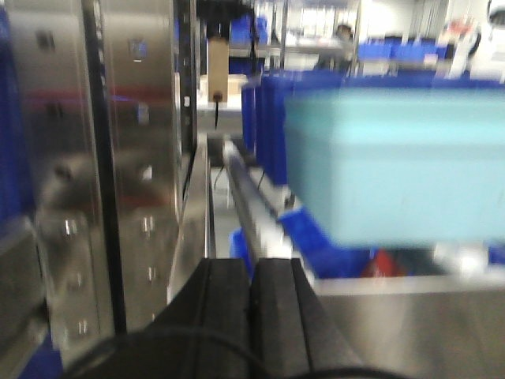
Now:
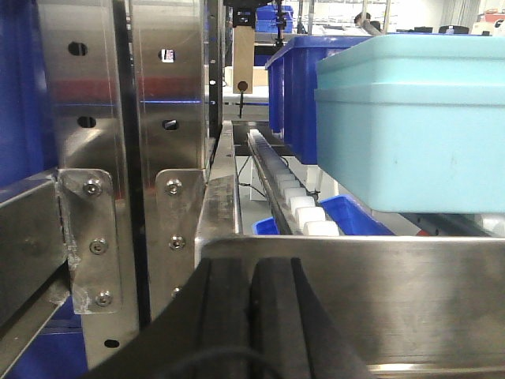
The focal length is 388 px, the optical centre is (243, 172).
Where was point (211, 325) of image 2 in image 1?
on the gripper
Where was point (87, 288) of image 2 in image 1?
[65, 323]
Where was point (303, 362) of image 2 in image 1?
on the gripper
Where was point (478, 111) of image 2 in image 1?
[424, 158]
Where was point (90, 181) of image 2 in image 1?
[66, 226]
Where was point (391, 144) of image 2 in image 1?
[349, 187]
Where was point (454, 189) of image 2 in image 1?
[405, 226]
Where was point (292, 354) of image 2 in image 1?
on the gripper
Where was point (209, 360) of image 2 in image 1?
on the gripper
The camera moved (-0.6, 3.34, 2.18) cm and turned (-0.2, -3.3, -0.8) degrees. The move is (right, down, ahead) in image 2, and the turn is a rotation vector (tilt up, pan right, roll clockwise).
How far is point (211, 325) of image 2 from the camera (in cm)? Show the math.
Match in image 1: it moves with the camera, so can't triangulate
Estimated depth ≈ 7.9 cm
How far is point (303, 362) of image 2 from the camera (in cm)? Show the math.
Match in image 1: it moves with the camera, so can't triangulate
Estimated depth ≈ 7.0 cm
